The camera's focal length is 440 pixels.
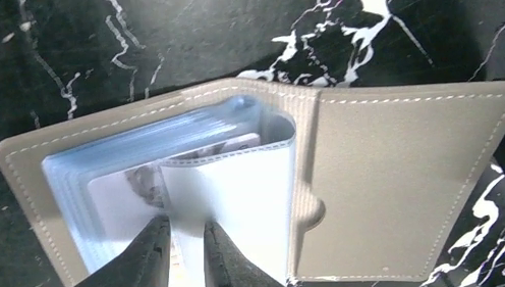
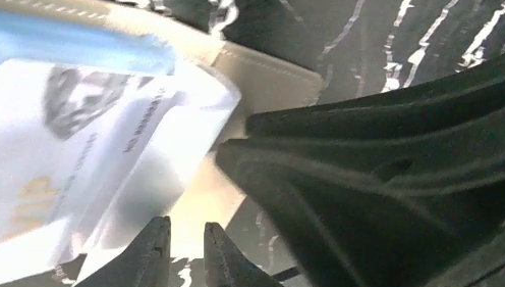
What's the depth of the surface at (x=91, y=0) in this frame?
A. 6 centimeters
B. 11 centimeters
B
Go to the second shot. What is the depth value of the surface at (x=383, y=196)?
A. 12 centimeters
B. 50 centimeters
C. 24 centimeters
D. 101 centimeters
A
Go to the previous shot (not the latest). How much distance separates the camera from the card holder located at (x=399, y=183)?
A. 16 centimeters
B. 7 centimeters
A
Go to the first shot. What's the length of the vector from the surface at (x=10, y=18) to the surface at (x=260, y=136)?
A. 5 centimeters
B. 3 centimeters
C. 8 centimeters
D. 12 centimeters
C
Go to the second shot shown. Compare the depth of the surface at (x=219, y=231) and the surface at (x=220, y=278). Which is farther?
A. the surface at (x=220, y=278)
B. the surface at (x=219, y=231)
B
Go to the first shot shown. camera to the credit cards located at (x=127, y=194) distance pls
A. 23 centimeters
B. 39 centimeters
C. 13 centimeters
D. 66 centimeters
C
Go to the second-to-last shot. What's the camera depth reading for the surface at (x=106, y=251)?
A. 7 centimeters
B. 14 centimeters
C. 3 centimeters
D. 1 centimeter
B
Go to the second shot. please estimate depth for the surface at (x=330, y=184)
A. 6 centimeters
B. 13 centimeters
B
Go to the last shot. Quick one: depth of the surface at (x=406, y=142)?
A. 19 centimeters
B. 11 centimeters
B
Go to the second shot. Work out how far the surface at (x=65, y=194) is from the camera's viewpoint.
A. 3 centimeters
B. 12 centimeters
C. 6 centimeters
B
